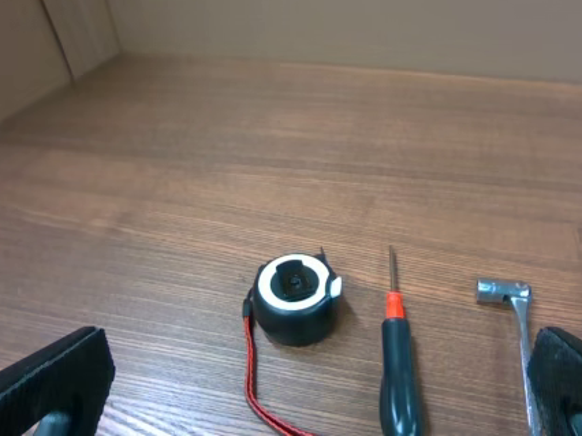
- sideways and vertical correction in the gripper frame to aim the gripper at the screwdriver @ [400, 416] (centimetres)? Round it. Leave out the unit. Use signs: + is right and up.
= +4, -13
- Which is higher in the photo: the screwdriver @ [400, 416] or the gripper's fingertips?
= the gripper's fingertips
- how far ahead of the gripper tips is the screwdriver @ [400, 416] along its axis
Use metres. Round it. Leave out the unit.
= 0.08
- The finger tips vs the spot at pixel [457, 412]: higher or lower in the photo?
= higher
